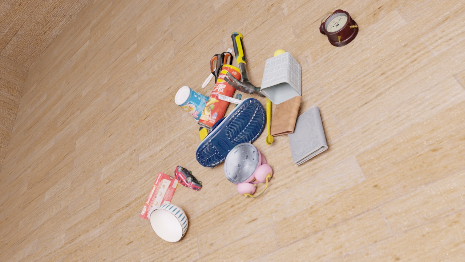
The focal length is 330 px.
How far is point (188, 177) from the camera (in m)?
1.030
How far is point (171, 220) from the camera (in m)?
0.964
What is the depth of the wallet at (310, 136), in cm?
83.8
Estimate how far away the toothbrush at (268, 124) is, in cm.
93.7
